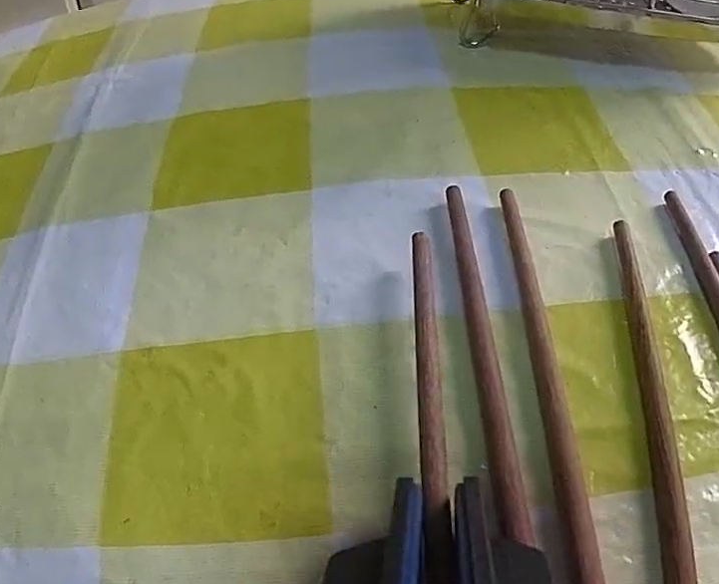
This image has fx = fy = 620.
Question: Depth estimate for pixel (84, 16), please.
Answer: around 334 mm

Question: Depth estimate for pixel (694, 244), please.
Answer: around 175 mm

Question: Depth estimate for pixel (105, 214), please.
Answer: around 205 mm

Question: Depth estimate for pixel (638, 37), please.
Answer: around 276 mm

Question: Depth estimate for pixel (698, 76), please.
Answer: around 254 mm

